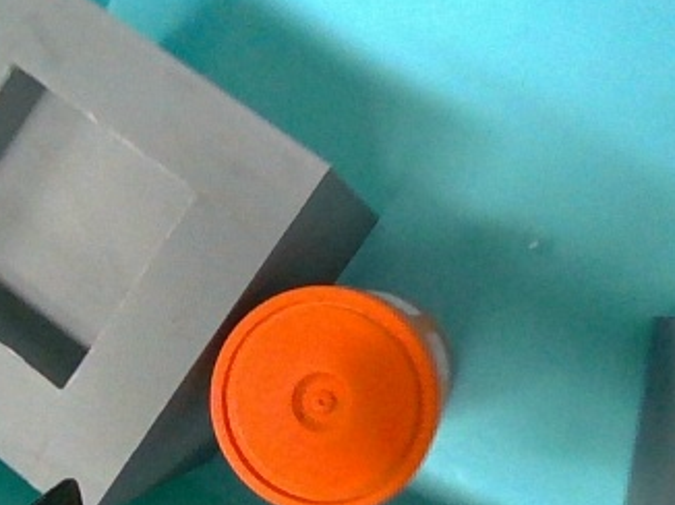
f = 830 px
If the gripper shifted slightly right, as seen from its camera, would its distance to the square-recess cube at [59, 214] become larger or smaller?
Larger

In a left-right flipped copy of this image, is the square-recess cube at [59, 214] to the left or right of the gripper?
Right

